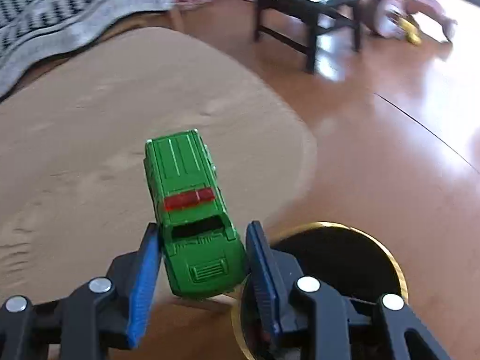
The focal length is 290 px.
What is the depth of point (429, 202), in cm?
62.6
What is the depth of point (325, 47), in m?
1.177
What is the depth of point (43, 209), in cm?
28.2
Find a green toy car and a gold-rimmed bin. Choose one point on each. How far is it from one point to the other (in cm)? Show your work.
Green toy car: pixel (189, 211), depth ≈ 11.4 cm
Gold-rimmed bin: pixel (353, 243), depth ≈ 39.5 cm
Difference across the image ≈ 26.3 cm
Depth difference = 39.5 − 11.4 = 28.1 cm
Straight-line distance = √(difference across the image² + depth difference²) = √(26.3² + 28.1²) = 38.5 cm
